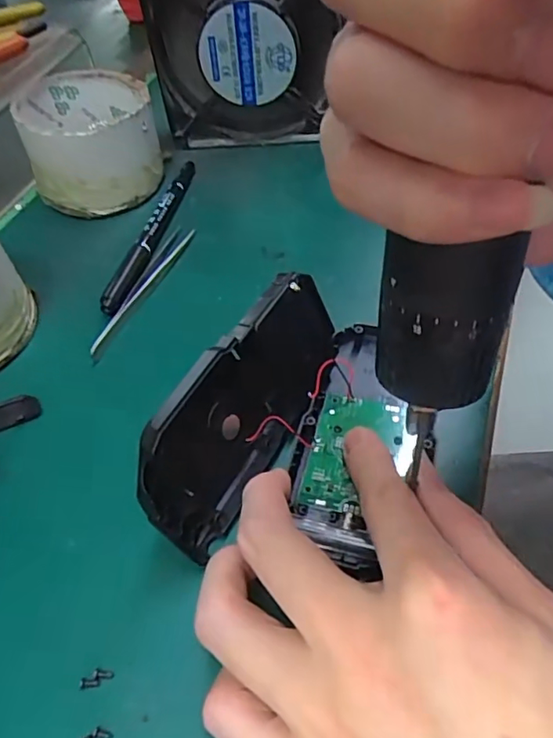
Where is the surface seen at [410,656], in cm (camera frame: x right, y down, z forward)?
(3.5, 7.5, 14.3)

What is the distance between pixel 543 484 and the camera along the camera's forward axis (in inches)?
14.91

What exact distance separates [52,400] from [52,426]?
0.57 inches

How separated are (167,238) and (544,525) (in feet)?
0.999

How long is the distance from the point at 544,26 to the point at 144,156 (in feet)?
0.970

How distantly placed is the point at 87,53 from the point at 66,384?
262 mm

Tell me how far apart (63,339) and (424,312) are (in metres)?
0.218

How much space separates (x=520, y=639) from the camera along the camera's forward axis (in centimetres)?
14.2

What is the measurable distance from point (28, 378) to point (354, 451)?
0.552 feet

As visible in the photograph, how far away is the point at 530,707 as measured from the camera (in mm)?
135

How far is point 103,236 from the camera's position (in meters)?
0.351

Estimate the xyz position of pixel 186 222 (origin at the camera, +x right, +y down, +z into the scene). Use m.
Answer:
(-0.056, -0.091, 0.347)

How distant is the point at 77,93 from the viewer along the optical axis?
1.217ft

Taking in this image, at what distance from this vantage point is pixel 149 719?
188mm

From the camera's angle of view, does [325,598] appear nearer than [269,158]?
Yes

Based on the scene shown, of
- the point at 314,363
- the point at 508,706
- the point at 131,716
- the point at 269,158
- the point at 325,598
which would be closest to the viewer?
the point at 508,706

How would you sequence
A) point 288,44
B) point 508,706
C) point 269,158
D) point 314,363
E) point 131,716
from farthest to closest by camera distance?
point 269,158
point 288,44
point 314,363
point 131,716
point 508,706

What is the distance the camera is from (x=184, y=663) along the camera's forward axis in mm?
198

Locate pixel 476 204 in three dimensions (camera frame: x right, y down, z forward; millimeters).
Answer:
(41, -33, 112)

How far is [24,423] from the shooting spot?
10.45 inches

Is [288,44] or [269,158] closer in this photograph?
[288,44]

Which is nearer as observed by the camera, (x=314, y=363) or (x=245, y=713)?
(x=245, y=713)

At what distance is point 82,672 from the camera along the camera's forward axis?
197mm
